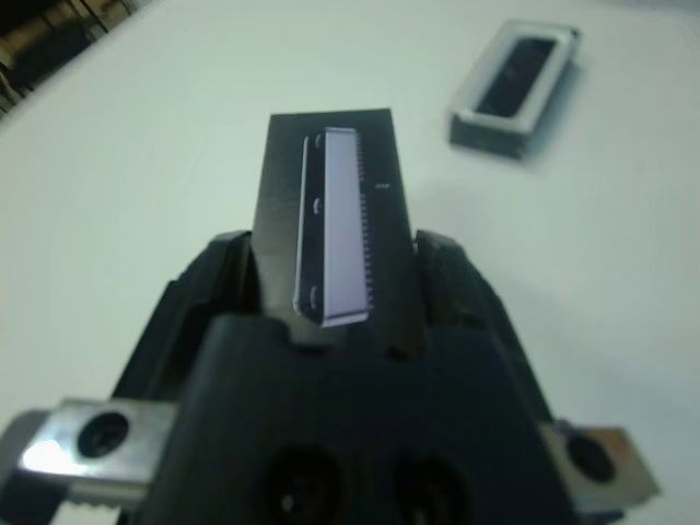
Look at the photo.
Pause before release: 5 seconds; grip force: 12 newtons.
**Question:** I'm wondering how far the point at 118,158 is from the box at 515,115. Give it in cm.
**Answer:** 33.4 centimetres

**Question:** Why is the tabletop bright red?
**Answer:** It's white, not red.

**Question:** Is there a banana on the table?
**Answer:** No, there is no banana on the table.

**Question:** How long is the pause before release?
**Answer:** The pause before release is 5 seconds.

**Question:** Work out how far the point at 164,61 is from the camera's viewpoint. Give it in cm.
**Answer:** 37.9 centimetres

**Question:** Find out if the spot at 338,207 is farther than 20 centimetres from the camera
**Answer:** Nope

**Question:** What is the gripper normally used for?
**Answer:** It is used for grasping and holding objects.

